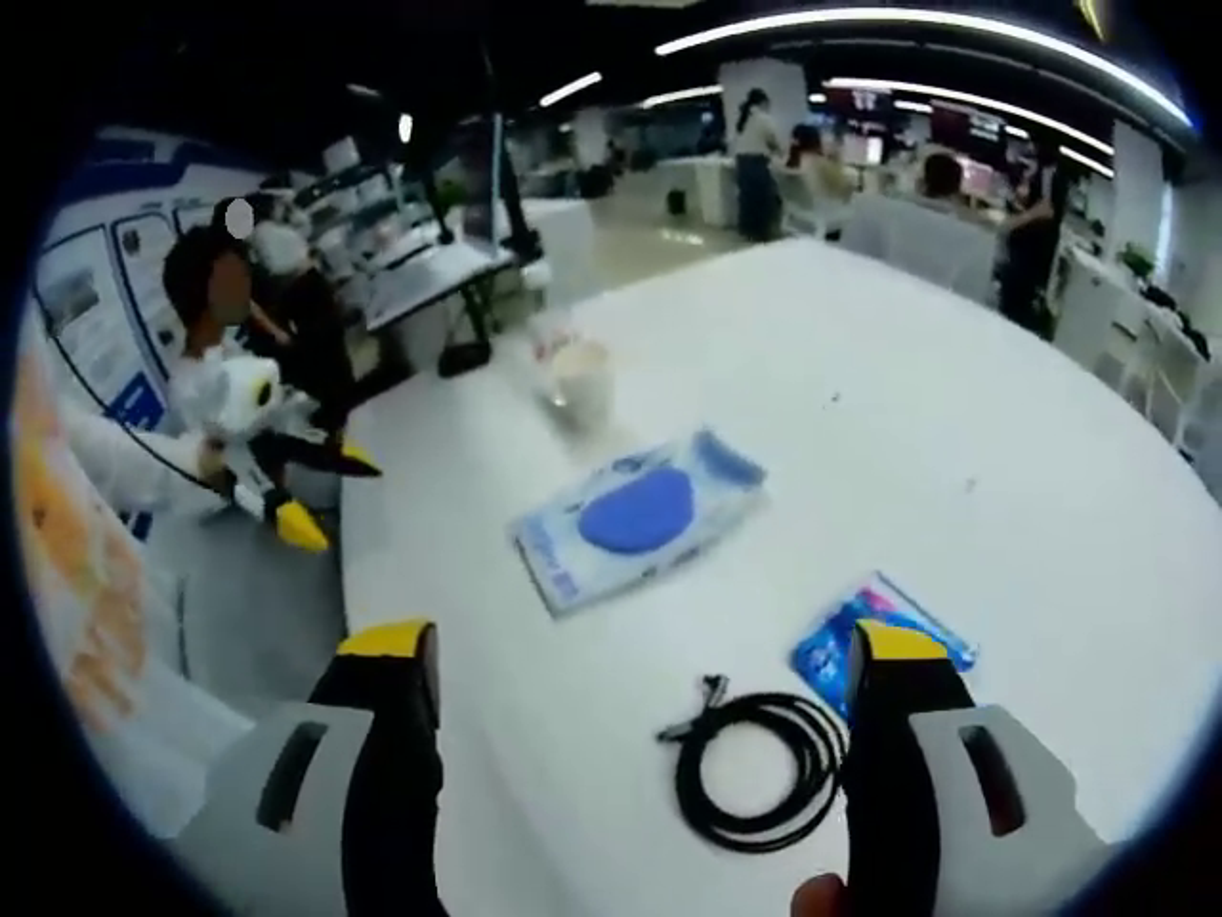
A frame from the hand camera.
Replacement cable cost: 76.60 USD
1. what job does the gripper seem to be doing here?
picking up or sorting tabletop items
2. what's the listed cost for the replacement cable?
The replacement cable is listed at 76.60 USD.
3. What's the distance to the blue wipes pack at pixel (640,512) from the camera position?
35.5 cm
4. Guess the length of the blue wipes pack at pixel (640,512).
21.4 cm
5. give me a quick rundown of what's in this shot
A fisheye view past two yellow-tipped gripper jaws shows a white table with two blue packs, a coiled black cable and a blurry pale container, with people in an office behind.
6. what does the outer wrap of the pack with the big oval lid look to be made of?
It looks like soft, flexible plastic film.
